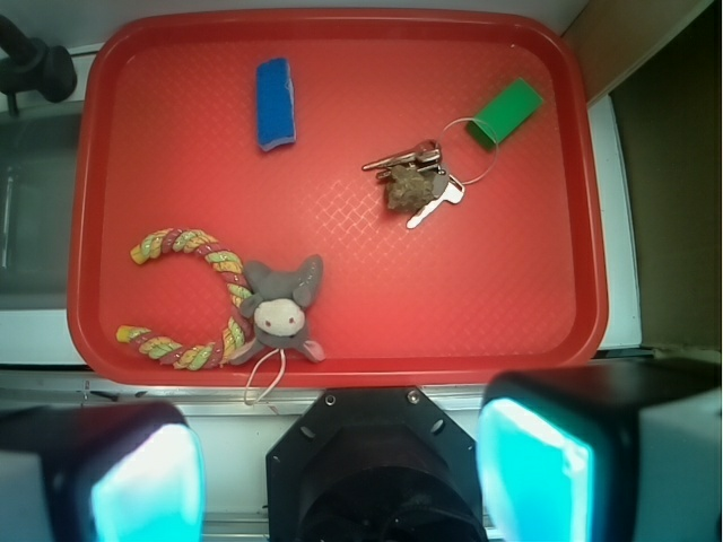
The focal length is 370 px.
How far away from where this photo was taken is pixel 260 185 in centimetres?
29.3

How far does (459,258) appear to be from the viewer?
29.5 cm

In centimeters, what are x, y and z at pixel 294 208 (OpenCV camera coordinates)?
(-3.9, -5.3, 29.2)

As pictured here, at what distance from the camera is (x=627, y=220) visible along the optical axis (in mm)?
318

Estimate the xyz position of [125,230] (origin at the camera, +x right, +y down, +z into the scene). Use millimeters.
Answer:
(-172, -36, 288)

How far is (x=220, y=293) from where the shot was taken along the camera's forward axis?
28.3 centimetres

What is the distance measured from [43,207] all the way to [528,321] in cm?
41.3

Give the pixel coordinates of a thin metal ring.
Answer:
[470, 153]

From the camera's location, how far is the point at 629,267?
1.035 feet

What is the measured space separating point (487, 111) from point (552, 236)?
11.7 cm

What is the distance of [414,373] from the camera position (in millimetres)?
266

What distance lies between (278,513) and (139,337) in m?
0.160

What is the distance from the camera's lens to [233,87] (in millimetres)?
301

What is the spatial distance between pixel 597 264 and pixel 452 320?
126mm

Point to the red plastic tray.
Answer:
(339,366)

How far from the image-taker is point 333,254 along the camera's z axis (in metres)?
0.290
